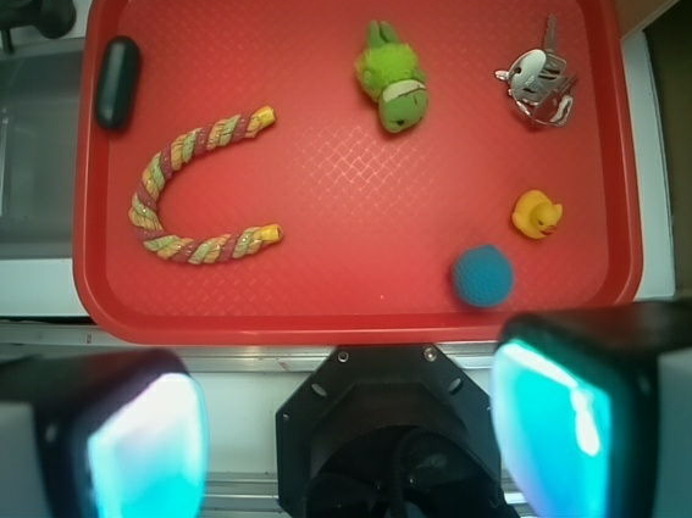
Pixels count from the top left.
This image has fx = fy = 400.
If the green-and-yellow plush toy at pixel 393,78 is towed to the right on screen, is it being pulled toward the dark green pickle-shaped toy at pixel 118,81? -> no
Approaching the blue ball to sweep it over to the dark green pickle-shaped toy at pixel 118,81: come at it from the right or left, in camera terms? -> right
Which side of centre would the blue ball appear on in a copy of this photo wrongly mirrored left-to-right once, left or right? -> left
